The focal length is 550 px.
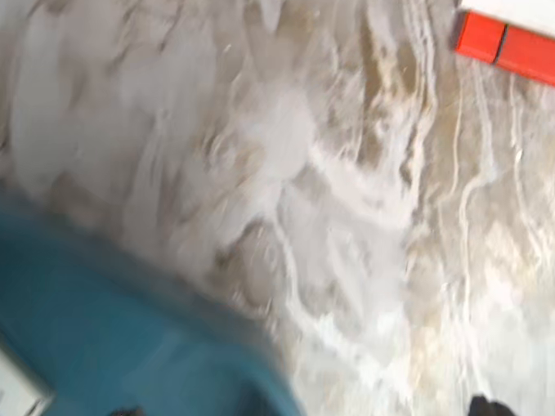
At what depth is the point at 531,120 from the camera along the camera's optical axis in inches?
8.88

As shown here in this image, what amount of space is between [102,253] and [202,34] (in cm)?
9.5

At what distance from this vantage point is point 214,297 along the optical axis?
24.0cm

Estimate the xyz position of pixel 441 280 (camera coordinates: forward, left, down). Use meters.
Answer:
(0.236, -0.070, 0.028)

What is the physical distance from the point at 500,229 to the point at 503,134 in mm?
38

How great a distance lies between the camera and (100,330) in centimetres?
24.0

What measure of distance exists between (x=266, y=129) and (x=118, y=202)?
0.068 meters

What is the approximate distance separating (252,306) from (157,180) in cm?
6.4

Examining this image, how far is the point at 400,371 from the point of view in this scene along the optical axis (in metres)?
0.241

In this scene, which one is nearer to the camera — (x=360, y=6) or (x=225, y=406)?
(x=360, y=6)

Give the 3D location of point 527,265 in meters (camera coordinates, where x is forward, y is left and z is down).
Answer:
(0.234, -0.107, 0.022)

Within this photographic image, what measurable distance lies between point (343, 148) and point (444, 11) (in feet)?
0.229

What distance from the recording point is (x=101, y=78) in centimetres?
23.0

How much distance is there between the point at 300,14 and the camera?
22.4 cm

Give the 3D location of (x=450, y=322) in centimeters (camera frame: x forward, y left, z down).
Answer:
(23.8, -7.4, 4.4)

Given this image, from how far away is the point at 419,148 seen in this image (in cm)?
22.9

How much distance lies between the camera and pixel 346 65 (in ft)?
0.740

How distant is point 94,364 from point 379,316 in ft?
0.388

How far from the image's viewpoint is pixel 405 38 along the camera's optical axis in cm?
22.3
